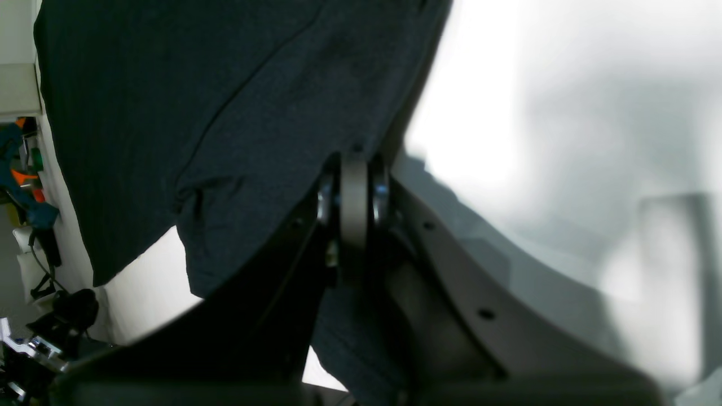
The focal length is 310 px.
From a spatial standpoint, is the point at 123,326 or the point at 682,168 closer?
the point at 682,168

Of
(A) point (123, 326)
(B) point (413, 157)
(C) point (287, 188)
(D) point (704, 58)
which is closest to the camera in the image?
(D) point (704, 58)

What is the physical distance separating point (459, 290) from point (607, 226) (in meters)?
0.053

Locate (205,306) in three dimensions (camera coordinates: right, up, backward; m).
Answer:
(-0.030, -0.020, -0.059)

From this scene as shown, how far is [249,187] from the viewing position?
173 millimetres

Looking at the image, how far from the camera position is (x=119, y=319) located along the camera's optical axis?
0.419m

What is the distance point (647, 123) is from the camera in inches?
2.89

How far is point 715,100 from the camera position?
66 millimetres

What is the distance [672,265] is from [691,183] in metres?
0.021

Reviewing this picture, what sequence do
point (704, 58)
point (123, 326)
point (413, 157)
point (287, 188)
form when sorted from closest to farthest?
1. point (704, 58)
2. point (413, 157)
3. point (287, 188)
4. point (123, 326)

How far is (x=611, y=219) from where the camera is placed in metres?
0.083

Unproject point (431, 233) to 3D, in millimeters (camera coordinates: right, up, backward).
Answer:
(18, -8, -80)

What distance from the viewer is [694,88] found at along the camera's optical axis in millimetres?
67

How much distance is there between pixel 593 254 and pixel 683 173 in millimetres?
28

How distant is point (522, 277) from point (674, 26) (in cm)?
7.3

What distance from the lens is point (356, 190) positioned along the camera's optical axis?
0.095 meters

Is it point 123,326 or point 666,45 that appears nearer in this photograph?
point 666,45

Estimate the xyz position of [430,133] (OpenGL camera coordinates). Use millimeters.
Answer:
(24, 25, -110)

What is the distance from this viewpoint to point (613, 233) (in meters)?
0.083

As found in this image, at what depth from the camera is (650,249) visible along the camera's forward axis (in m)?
0.079

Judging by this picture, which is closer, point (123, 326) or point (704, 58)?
point (704, 58)

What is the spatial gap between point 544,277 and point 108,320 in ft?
1.954
